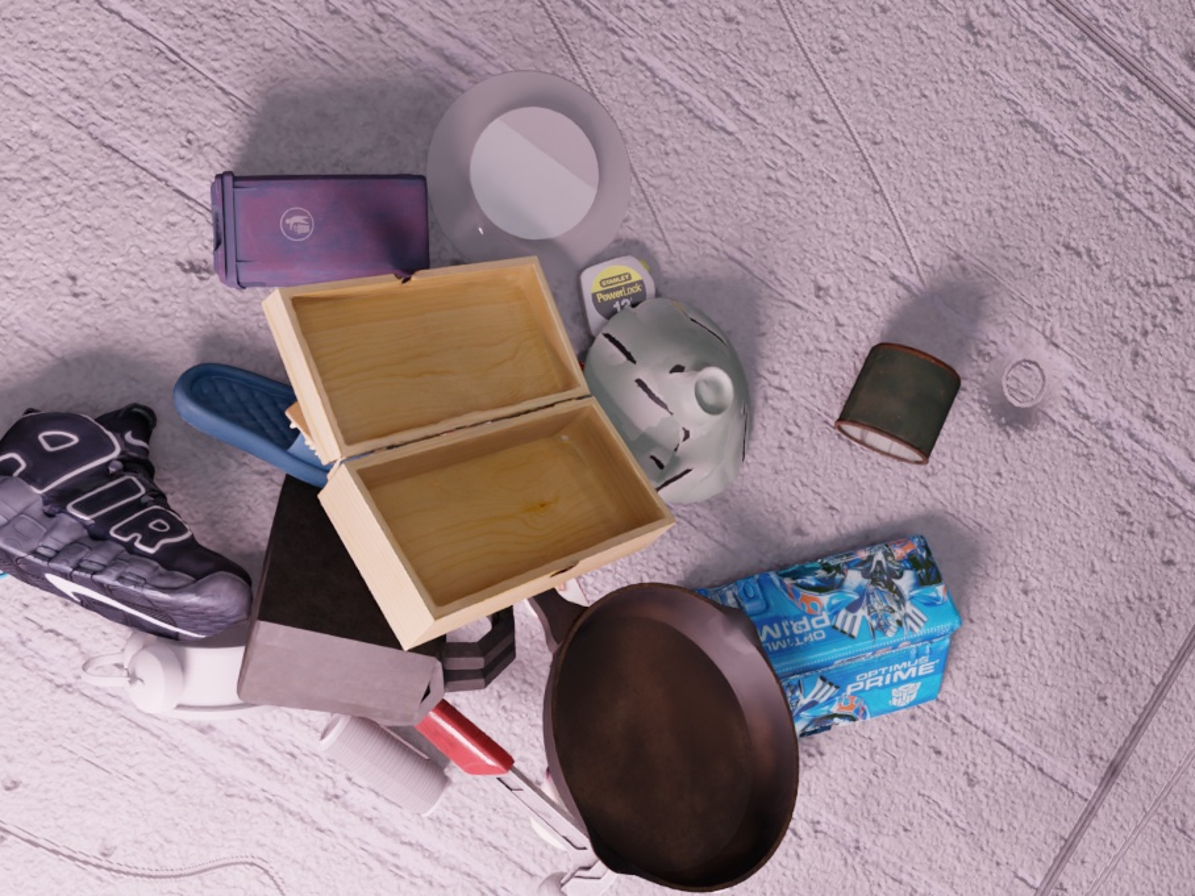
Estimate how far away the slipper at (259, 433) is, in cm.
92.7
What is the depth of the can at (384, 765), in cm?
97.9
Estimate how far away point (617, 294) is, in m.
1.006
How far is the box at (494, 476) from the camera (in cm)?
87.0
